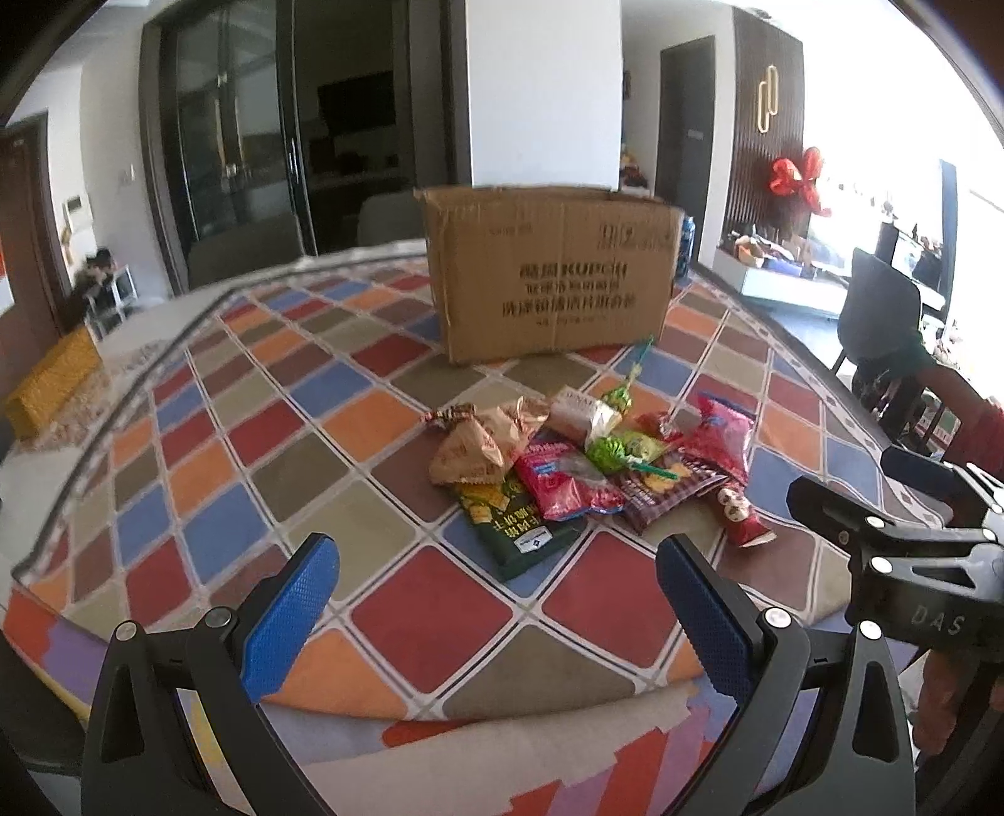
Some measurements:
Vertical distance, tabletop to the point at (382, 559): 0.0 cm
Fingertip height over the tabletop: 8.3 cm
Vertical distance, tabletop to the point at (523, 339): 2.4 cm
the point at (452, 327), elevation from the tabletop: 4.6 cm
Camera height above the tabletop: 19.5 cm
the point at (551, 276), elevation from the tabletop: 8.5 cm
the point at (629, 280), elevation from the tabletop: 7.9 cm
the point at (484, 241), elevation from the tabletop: 12.0 cm
